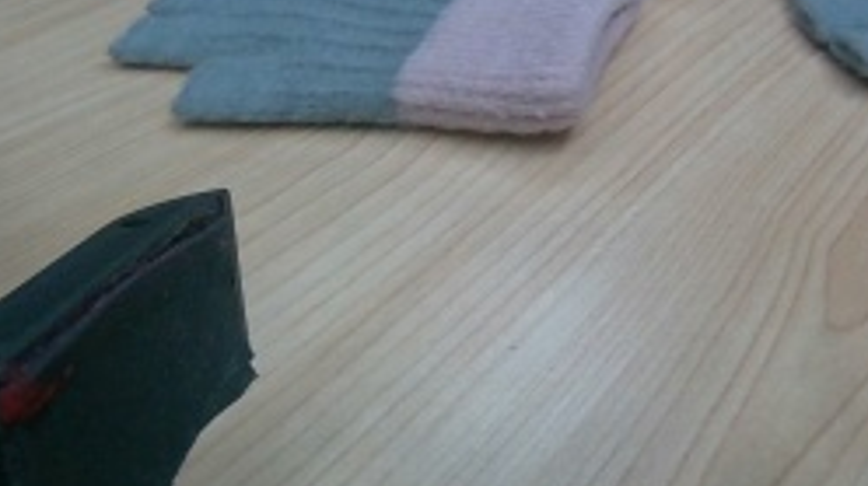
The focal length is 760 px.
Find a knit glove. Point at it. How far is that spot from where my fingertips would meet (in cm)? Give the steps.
Where the fingertips would meet: pixel (607, 247), depth ~ 11.4 cm
Knit glove: pixel (355, 29), depth ~ 23.3 cm
Ahead = object depth - fingertip depth = 23.3 - 11.4 = 11.9 cm
Right of the fingertips ~ -6.7 cm
Down from the fingertips ~ -5.9 cm
Distance = sqrt(ahead**2 + right**2 + down**2) = sqrt(11.9**2 + (-6.7)**2 + (-5.9)**2) = 14.9 cm
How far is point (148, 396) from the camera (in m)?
0.072
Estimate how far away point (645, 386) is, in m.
0.147
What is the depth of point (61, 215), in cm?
18.9
